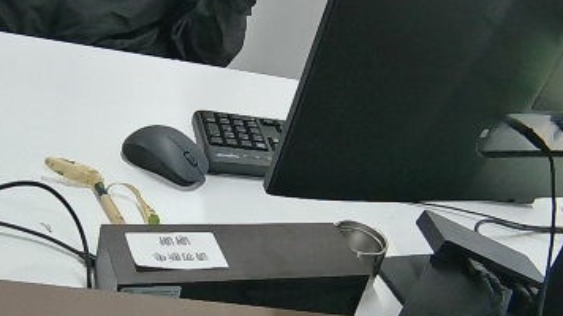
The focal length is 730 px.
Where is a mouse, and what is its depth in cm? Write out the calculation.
Position in the image: (160, 149)
Edge pixels: (130, 135), (206, 171)
Apparent size = √((206 − 130)² + (171 − 135)²) = 84 px
True size ≈ 9.8 cm
Distance = focal length × true size / apparent size = 730 × 9.8 / 84 = 85.2 cm
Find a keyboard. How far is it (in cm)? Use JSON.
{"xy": [241, 142], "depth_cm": 91.0}
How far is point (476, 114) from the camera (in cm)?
59.0
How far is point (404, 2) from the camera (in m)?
0.505
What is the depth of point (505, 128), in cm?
61.1
